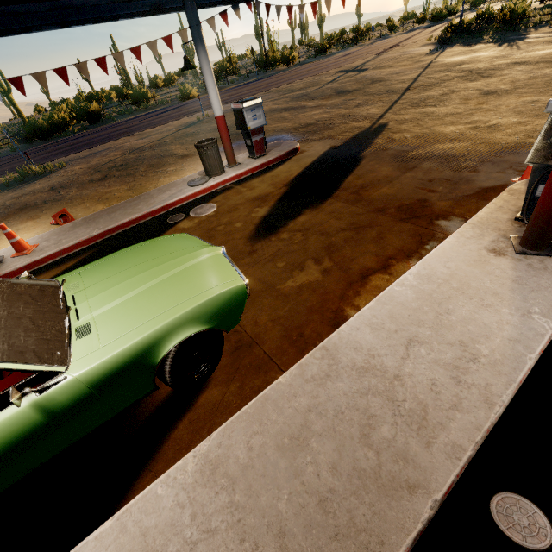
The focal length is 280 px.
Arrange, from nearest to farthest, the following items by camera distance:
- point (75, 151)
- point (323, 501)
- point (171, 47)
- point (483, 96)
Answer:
1. point (323, 501)
2. point (171, 47)
3. point (483, 96)
4. point (75, 151)

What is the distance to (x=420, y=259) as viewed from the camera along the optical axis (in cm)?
402

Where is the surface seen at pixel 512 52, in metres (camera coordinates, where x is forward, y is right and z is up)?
(14.12, 12.12, 11.45)

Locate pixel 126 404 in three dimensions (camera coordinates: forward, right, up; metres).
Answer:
(2.63, -1.43, -1.22)

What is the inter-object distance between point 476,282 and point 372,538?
9.15 feet

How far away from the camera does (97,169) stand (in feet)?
36.7

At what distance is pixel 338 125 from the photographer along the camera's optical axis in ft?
34.5

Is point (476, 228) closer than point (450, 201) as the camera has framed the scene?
Yes

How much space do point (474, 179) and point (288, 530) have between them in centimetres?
648

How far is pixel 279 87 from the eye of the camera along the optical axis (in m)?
19.5

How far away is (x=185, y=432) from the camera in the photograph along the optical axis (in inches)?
107

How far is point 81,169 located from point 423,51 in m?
24.1

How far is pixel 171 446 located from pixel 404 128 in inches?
402

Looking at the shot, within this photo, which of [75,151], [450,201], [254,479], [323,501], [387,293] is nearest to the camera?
[323,501]

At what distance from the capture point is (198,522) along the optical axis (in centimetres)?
200

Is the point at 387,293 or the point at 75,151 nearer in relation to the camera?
the point at 387,293

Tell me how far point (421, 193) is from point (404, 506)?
525cm

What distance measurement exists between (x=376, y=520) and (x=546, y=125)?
4384 mm

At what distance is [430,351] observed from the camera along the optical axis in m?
2.69

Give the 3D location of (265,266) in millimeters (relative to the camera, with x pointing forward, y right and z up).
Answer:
(4566, -178, 164)

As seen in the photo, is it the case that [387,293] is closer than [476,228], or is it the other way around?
[387,293]

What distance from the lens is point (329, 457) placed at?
2.16 metres

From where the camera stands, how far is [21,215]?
28.4 ft
